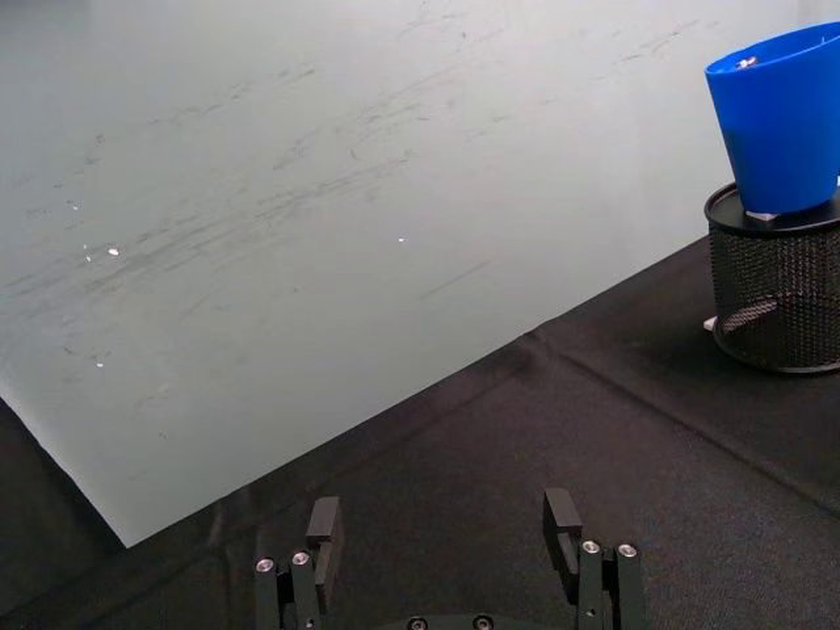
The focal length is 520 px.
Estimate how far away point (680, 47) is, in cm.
77.2
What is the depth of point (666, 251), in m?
0.874
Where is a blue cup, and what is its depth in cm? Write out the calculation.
Pixel: (775, 118)
Edges: (768, 38), (817, 206)
Size in pixels = √((817 - 768)² + (206 - 38)²) = 175 px
True size ≈ 9.4 cm
Depth = focal length · true size / size in pixels = 520 · 9.4 / 175 = 27.9 cm
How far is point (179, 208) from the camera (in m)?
0.607
